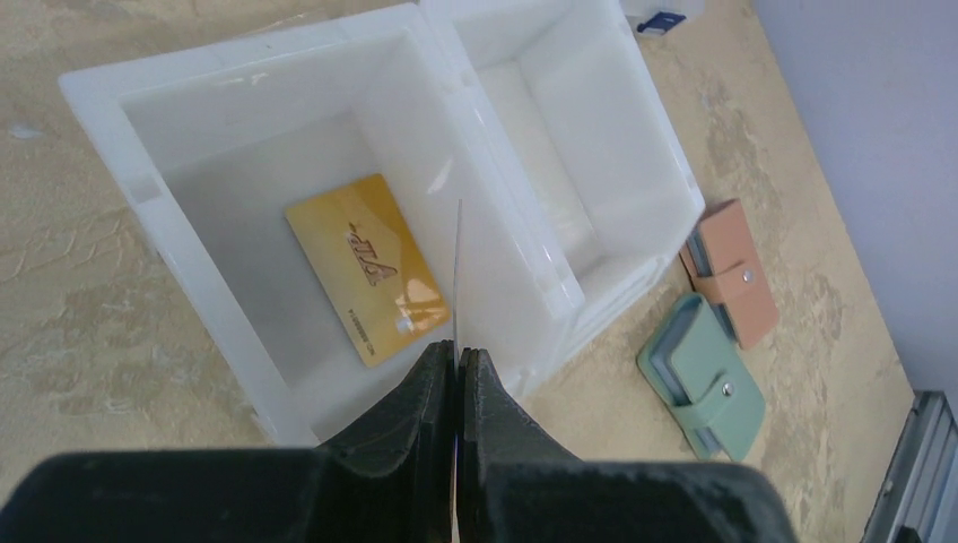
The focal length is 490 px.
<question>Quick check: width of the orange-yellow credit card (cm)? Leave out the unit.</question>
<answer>5.2</answer>
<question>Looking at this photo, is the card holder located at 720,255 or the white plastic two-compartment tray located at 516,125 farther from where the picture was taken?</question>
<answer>card holder</answer>
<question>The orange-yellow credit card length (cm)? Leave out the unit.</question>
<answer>8.4</answer>
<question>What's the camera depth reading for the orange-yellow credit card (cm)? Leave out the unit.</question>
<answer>24.1</answer>
